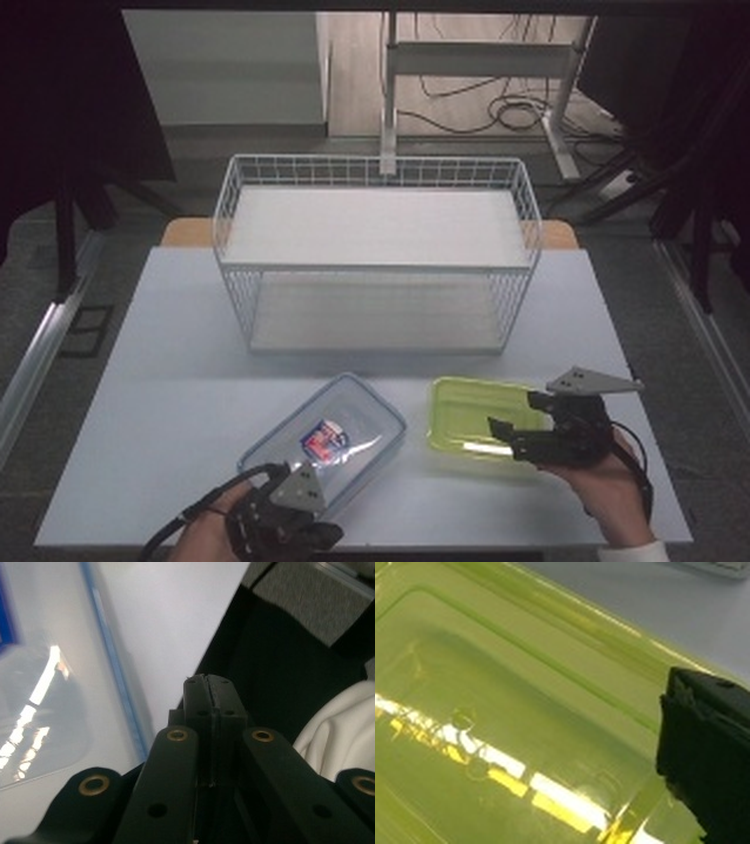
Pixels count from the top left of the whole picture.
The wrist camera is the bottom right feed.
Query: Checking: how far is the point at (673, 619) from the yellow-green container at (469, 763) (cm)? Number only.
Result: 10.8
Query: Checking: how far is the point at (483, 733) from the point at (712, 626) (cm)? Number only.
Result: 10.7
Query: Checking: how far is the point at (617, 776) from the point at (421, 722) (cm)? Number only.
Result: 7.7
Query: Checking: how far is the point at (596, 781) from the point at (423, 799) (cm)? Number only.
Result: 6.4
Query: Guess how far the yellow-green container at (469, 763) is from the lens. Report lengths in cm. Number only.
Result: 18.9
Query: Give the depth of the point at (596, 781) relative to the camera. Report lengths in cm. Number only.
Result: 18.9
